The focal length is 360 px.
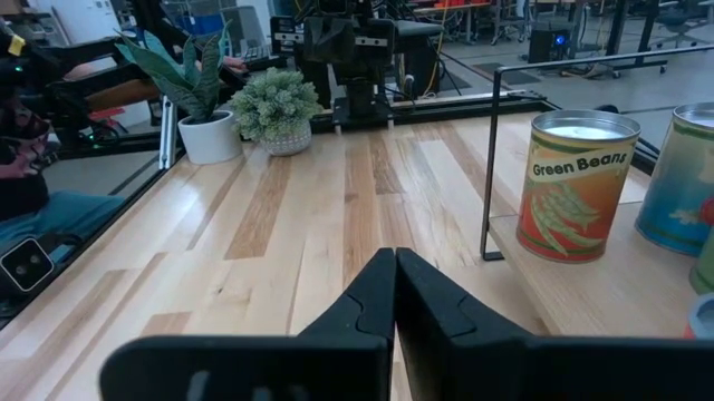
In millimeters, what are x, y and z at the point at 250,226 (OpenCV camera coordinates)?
(-137, 31, 450)

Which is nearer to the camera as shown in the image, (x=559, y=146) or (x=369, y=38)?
(x=559, y=146)

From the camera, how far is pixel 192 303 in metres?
0.34

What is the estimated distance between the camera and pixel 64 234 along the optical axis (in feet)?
1.41

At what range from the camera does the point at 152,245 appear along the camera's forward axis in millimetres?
435

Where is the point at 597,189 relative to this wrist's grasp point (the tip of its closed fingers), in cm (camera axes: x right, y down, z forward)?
(14.7, -2.7, 13.0)

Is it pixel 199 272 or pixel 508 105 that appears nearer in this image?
pixel 199 272

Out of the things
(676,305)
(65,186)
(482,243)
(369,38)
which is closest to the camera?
(676,305)

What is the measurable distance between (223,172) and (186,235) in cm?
19.0

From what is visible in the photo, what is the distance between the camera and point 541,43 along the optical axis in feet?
11.65

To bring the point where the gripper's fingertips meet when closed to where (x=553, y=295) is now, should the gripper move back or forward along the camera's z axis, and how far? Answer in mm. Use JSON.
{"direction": "forward", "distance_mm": 137}

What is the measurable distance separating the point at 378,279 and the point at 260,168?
555 mm

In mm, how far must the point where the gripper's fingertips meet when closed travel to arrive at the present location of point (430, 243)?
284

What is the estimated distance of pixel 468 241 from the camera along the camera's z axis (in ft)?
1.25

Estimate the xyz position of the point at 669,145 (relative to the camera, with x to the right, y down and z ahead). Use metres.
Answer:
(0.223, -0.041, 0.258)

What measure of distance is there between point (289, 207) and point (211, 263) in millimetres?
126

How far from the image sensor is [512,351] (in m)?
0.04

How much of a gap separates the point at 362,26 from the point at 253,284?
1.327 feet

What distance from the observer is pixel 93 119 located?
757 mm

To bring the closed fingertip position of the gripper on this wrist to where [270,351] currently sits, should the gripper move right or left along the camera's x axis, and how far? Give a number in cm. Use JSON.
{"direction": "left", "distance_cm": 1.9}

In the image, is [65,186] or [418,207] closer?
[418,207]

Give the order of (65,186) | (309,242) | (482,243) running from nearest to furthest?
(482,243) → (309,242) → (65,186)

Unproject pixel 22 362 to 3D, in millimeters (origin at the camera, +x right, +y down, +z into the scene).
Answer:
(-284, 135, 301)

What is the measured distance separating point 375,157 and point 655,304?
426 millimetres

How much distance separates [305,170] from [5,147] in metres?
0.38

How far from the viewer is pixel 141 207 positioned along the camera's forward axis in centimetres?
52.6

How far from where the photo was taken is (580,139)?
22.8cm
